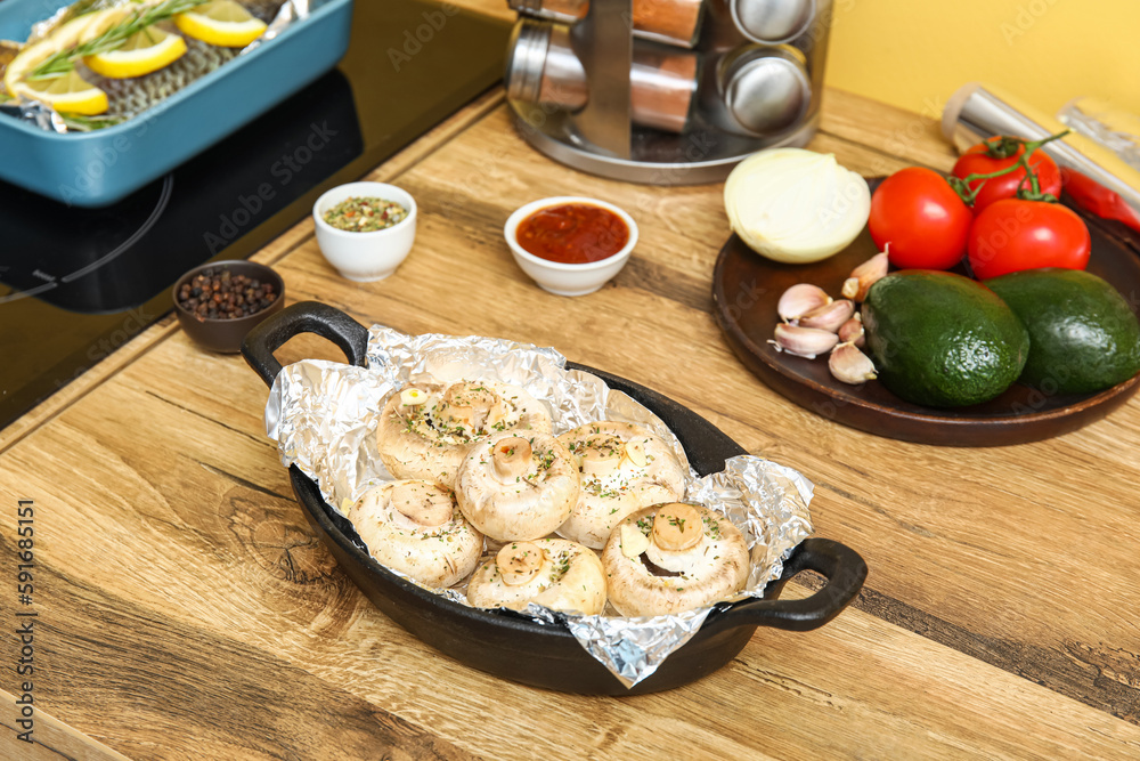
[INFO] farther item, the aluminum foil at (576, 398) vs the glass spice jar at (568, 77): the glass spice jar
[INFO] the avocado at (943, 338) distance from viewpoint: 67.8cm
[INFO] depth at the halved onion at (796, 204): 76.1cm
